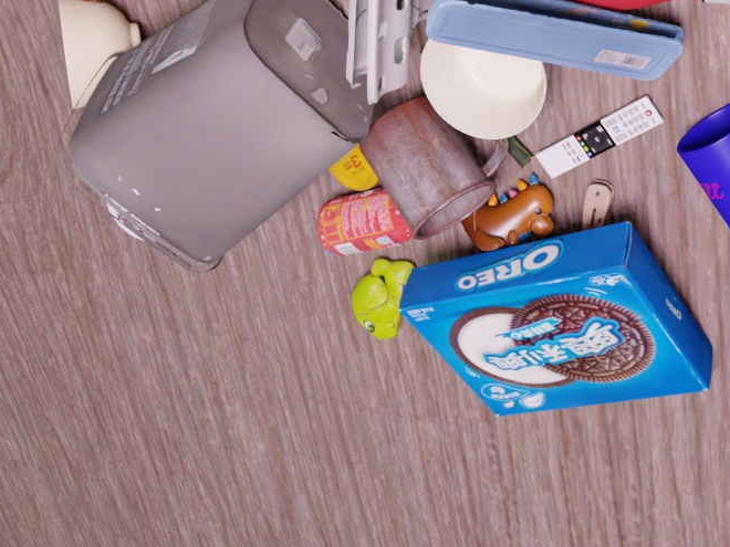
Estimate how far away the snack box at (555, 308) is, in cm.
96.3
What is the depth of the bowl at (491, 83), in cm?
89.4
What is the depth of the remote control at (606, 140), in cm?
91.4
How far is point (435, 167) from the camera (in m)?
0.887
